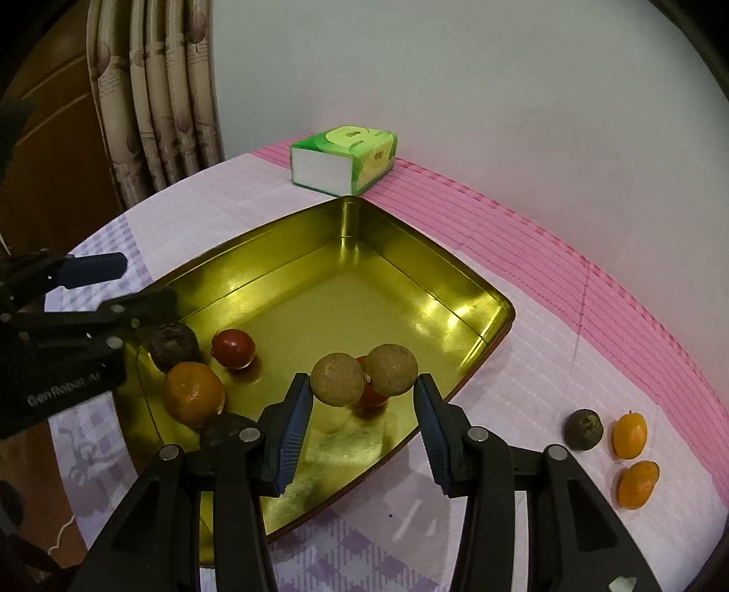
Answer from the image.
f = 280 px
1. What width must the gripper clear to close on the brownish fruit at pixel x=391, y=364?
0.020 m.
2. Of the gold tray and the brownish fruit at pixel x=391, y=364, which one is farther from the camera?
The gold tray.
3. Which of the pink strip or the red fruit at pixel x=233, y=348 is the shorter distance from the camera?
The red fruit.
